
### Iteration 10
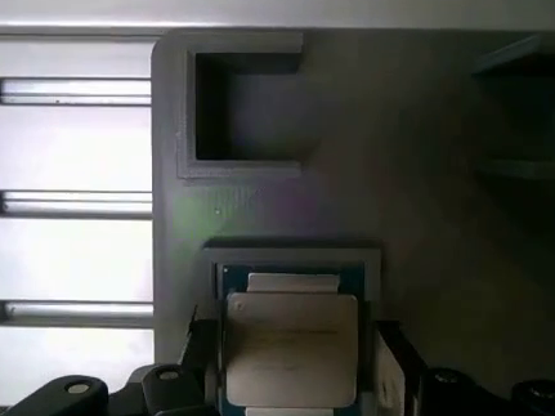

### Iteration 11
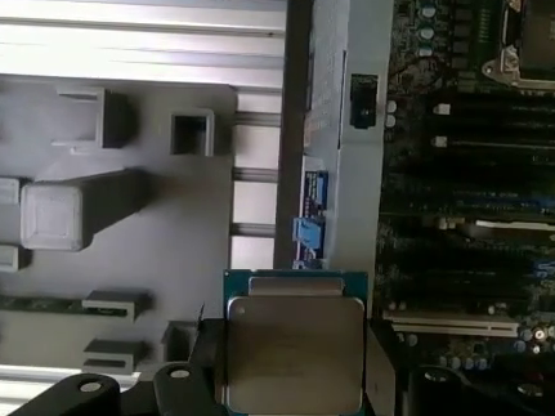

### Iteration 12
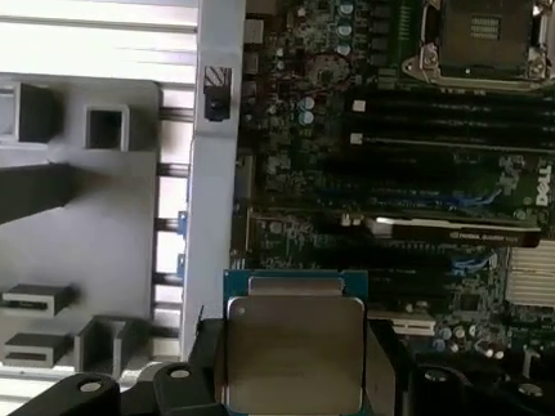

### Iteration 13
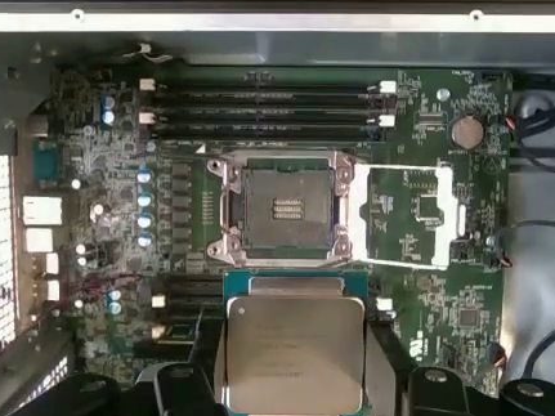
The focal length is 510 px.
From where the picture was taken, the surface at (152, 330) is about 32.2 cm away.
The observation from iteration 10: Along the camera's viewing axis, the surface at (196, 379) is 11.1 cm out.
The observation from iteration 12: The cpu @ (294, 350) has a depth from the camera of 16.1 cm.
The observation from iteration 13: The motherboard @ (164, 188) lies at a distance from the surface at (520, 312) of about 26.0 cm.
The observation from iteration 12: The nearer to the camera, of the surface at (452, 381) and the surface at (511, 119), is the surface at (452, 381).
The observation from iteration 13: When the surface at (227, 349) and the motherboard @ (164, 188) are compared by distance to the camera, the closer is the surface at (227, 349).
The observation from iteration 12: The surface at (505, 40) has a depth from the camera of 33.0 cm.
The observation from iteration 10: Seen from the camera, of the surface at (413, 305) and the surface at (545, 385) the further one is the surface at (413, 305).
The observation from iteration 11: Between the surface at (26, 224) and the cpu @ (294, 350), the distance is 13.2 cm.
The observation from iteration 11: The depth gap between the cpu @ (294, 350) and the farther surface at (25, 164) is 18.6 cm.
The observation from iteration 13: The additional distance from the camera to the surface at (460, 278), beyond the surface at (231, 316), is 18.1 cm.
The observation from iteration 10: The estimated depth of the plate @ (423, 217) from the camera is 17.5 cm.
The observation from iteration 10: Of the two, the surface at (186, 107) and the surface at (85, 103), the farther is the surface at (85, 103).
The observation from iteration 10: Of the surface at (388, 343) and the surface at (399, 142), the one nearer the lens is the surface at (388, 343).
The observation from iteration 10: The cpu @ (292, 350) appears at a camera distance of 16.3 cm.
